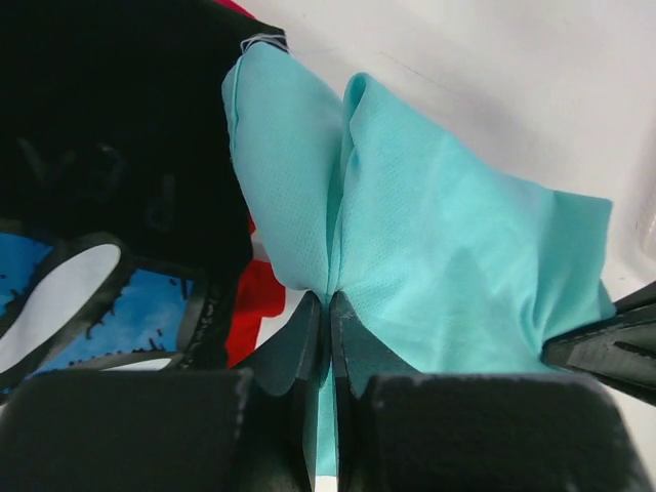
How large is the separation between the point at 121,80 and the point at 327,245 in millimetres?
126

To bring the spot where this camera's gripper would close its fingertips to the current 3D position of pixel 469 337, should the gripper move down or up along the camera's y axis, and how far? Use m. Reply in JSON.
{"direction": "down", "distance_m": 0.023}

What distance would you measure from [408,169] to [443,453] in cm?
12.9

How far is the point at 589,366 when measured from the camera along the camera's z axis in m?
0.216

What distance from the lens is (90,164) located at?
0.180m

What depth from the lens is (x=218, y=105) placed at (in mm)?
200

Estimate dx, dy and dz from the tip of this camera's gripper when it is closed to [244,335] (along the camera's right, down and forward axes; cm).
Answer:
(-6.1, 4.3, 14.3)

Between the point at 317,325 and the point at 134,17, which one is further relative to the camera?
the point at 134,17

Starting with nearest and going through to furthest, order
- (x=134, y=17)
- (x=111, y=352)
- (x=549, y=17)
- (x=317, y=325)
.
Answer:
(x=317, y=325)
(x=134, y=17)
(x=111, y=352)
(x=549, y=17)

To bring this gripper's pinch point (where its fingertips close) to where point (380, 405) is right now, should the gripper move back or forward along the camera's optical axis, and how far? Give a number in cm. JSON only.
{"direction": "back", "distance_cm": 11.5}

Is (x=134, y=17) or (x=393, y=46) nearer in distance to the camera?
(x=134, y=17)

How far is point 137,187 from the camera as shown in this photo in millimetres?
189

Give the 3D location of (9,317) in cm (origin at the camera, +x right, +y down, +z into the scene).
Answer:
(-15.3, 3.1, 18.9)

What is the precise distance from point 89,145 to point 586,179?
0.470m

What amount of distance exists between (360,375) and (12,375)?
0.643 ft

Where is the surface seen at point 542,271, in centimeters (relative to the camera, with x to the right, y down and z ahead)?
(11.5, 1.0, 21.7)

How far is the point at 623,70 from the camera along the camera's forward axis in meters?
0.436

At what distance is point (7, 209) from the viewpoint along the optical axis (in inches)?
7.17

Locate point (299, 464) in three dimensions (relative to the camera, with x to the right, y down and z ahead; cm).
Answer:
(-0.5, 3.5, 6.6)

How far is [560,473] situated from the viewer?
1.12 inches

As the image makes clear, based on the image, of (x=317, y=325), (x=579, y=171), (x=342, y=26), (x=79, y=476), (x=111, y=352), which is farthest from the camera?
(x=579, y=171)

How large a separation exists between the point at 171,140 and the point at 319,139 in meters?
0.087

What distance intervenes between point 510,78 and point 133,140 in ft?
1.112

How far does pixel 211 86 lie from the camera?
0.641 ft

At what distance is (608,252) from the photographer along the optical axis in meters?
0.476

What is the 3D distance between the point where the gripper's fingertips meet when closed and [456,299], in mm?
69

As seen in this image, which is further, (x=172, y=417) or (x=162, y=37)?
(x=162, y=37)
